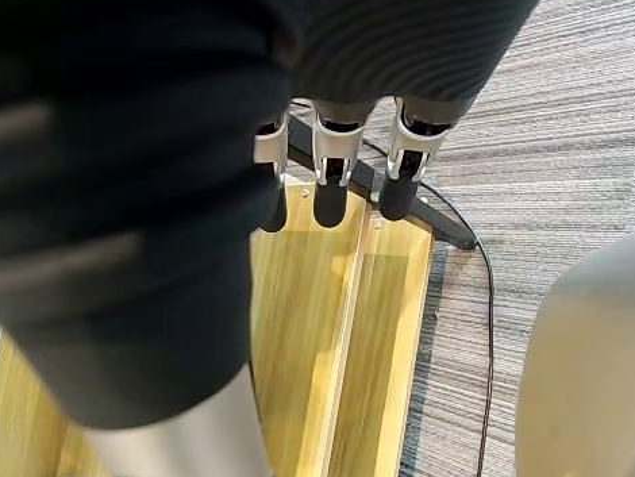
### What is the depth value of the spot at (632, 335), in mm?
approximately 96 millimeters

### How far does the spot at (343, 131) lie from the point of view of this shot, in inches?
approximately 4.8 inches

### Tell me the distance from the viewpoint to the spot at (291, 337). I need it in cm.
approximately 43.7 centimeters

